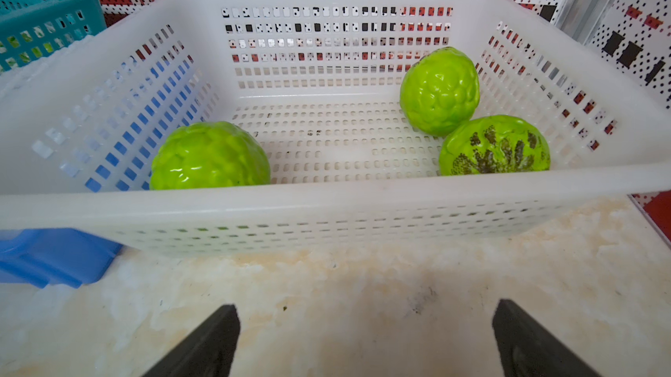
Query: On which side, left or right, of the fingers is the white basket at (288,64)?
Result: left
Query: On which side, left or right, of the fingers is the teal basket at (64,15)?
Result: left
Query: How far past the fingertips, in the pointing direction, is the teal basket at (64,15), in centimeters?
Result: around 22.1 cm
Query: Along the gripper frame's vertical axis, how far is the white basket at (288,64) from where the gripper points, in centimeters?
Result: up by 5.6 cm
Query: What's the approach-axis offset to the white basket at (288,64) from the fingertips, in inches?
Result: around 10.4 in
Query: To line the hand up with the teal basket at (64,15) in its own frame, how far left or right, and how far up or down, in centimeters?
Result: left by 28.5 cm, up by 10.1 cm
